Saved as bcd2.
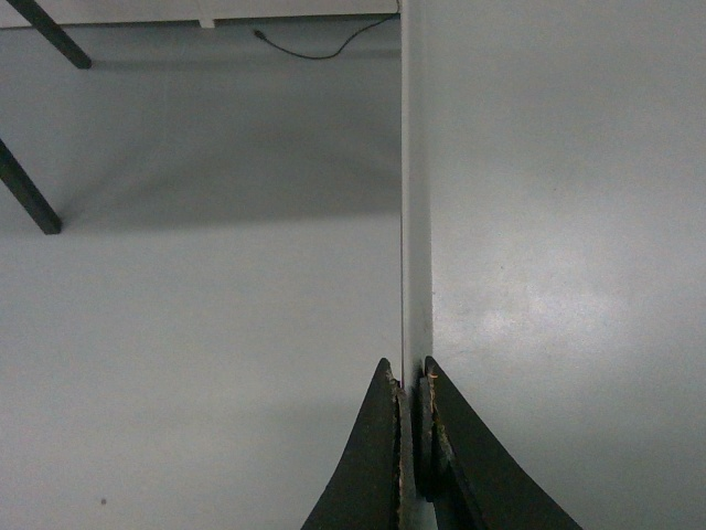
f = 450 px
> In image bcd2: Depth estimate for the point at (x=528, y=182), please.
approximately 122 mm
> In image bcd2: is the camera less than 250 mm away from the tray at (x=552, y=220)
yes
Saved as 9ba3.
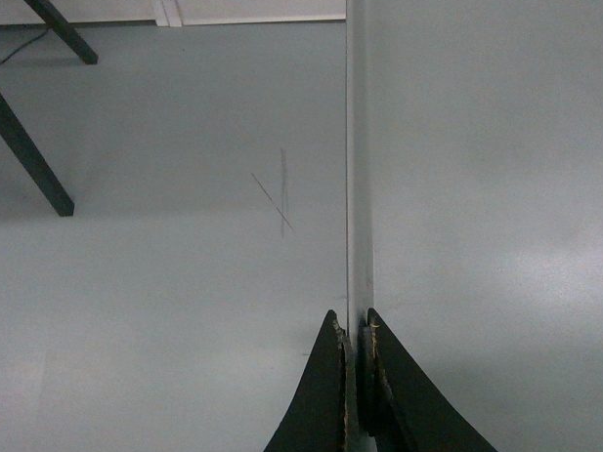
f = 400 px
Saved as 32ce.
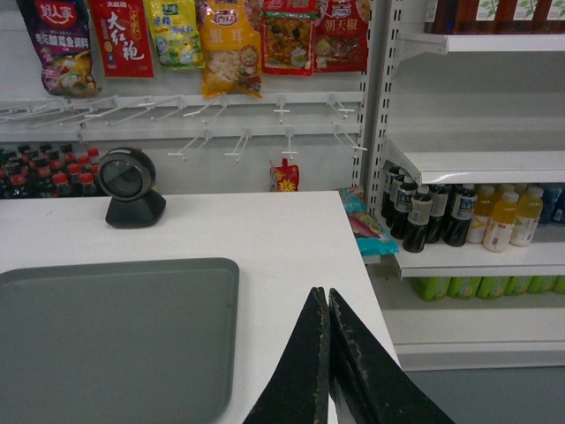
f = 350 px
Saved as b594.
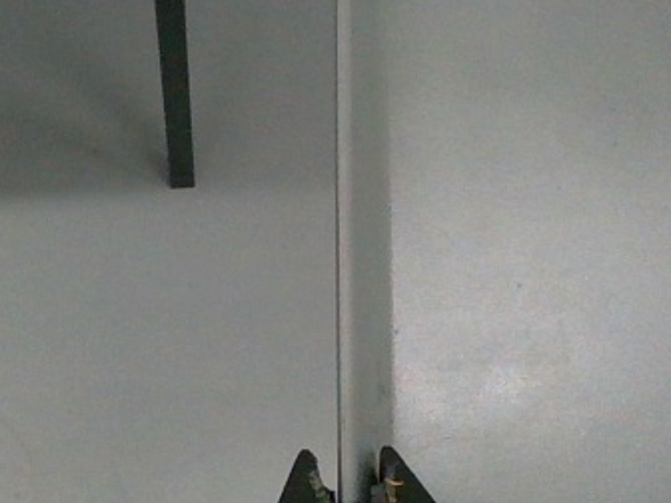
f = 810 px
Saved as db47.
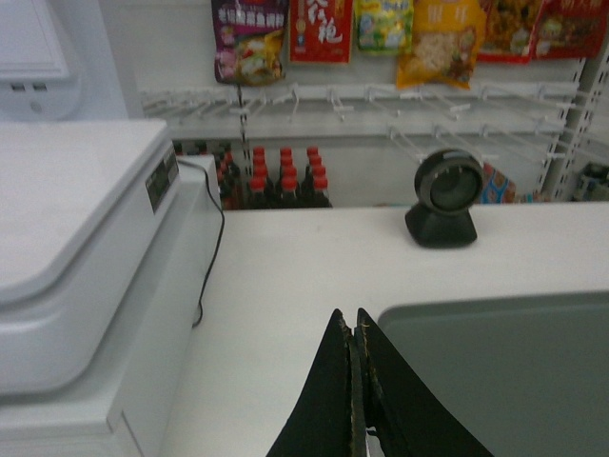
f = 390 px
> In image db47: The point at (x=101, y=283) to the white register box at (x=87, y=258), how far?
approximately 21 mm
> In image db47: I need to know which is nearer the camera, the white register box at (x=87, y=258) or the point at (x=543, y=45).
the white register box at (x=87, y=258)
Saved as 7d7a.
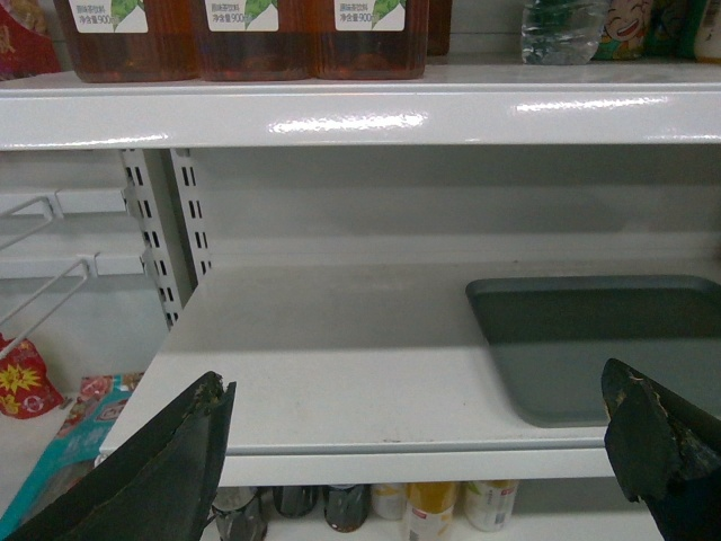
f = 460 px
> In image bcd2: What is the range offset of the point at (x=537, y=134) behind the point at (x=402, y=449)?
approximately 47 mm
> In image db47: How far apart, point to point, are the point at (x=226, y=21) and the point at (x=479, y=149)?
approximately 733 mm
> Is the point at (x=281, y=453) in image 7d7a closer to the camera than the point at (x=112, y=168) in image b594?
yes
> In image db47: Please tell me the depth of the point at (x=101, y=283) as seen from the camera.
approximately 243 mm
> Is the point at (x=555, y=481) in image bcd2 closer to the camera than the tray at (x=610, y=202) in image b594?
yes
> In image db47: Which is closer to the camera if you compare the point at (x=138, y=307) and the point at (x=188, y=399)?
the point at (x=138, y=307)
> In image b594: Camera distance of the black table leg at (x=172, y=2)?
approximately 902 mm
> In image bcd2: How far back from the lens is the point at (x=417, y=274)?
approximately 103 mm
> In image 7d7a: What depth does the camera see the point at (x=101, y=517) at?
approximately 62 mm
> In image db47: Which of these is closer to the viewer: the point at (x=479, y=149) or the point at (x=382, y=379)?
the point at (x=382, y=379)
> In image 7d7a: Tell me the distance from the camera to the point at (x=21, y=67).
approximately 456 mm
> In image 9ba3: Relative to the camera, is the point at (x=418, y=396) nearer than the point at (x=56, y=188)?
yes
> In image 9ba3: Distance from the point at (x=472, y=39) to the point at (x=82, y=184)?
approximately 1175 mm
